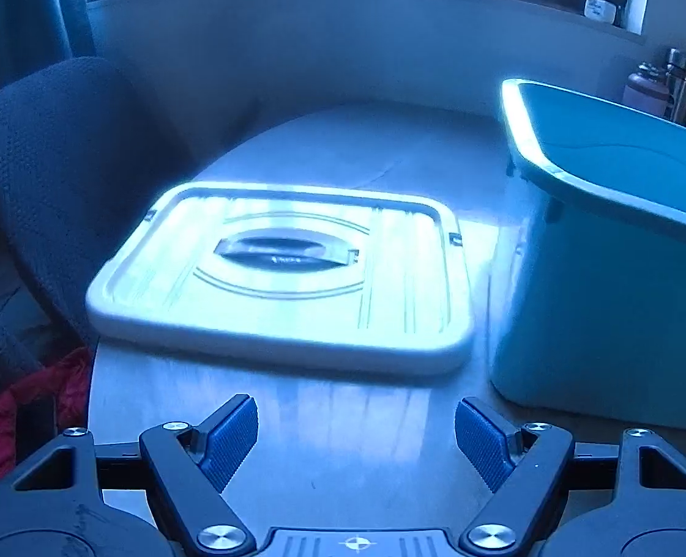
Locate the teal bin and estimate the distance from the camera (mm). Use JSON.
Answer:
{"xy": [665, 263], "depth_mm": 181}

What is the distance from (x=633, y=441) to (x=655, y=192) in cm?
36.1

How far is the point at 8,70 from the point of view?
712 mm

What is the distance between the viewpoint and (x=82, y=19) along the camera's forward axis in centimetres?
75.7

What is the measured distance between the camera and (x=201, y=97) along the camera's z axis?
89.2cm

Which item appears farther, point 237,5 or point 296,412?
point 237,5

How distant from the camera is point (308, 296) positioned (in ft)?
1.165

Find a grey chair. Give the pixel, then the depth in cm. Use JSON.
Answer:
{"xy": [65, 165], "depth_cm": 67.9}

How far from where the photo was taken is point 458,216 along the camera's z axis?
0.491m

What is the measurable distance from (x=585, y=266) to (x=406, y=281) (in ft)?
0.596

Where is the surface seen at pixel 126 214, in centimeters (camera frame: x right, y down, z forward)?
(-41.0, -12.3, 80.2)

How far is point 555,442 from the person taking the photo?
3.45 inches

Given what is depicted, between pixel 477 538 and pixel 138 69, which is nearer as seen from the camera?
pixel 477 538

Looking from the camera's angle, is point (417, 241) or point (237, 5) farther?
point (237, 5)

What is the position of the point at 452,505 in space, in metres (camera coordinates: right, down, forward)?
(0.062, 0.129, 0.235)

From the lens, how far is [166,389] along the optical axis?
293mm

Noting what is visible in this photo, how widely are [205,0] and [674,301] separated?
92.2 cm

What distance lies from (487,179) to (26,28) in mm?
943

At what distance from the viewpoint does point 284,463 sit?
0.256 m
